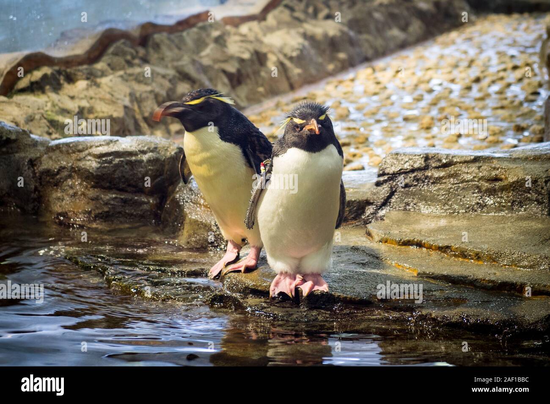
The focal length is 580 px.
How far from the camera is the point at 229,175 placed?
3730 mm

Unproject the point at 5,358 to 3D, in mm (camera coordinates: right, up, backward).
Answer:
(-1204, -702, -2580)

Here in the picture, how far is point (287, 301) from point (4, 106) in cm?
491

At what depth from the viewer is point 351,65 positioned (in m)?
11.6

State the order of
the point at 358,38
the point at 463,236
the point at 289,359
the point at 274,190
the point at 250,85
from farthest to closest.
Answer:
1. the point at 358,38
2. the point at 250,85
3. the point at 463,236
4. the point at 274,190
5. the point at 289,359

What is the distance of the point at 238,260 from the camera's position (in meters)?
4.02

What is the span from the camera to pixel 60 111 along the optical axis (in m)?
7.13

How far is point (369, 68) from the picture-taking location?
428 inches

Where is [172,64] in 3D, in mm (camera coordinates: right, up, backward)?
(-1587, 2138, -8977)

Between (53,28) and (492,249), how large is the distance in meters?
6.66

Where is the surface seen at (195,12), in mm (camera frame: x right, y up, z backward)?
(-1398, 3319, -10133)

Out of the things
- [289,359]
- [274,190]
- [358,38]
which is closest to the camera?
[289,359]

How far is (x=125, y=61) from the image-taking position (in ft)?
27.9

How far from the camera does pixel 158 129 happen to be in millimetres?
8109

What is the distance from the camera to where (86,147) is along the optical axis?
5312 mm

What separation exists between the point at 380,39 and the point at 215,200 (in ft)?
31.5

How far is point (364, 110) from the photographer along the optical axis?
29.1ft

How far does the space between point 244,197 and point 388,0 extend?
10.6 m

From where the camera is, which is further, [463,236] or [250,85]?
[250,85]

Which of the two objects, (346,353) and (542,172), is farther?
(542,172)

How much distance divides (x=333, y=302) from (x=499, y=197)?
188 cm

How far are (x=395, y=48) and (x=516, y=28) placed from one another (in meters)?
2.64

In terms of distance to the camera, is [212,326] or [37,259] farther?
[37,259]
